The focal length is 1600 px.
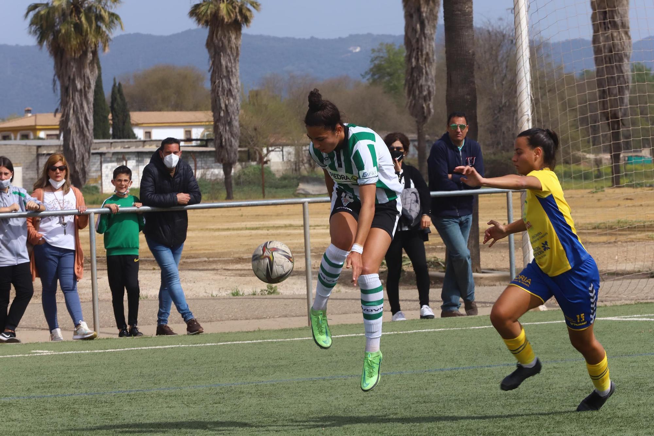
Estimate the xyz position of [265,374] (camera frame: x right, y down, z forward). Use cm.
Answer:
(-49, 126, 1287)

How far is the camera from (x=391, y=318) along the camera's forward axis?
1875cm

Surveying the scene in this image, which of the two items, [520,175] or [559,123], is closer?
[520,175]

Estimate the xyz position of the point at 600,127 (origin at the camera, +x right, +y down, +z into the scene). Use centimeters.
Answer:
(464, -153, 2714)

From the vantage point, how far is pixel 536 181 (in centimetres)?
907

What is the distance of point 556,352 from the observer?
44.1 ft

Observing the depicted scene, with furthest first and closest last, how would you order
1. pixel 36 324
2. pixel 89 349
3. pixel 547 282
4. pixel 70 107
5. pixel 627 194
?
pixel 70 107, pixel 627 194, pixel 36 324, pixel 89 349, pixel 547 282

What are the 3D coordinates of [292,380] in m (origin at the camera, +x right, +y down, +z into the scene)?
(-0.27, 1.24, 12.21)

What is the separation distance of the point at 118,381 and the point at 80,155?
220ft

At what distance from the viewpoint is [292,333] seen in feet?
57.4

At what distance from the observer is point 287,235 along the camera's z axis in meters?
51.1

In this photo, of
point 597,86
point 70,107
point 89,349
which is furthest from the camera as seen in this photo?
point 70,107

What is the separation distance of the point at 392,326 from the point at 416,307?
13.4 feet

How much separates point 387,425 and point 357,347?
602 cm

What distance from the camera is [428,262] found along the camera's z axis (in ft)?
94.4

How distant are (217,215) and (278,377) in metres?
59.6

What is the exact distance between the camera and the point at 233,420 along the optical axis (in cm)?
971

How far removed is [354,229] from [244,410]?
5.07ft

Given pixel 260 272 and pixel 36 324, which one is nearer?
pixel 260 272

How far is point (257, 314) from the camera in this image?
21484mm

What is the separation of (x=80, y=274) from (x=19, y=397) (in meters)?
6.38

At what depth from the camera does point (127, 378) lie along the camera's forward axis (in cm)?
1288

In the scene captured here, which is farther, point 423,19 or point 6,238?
point 423,19
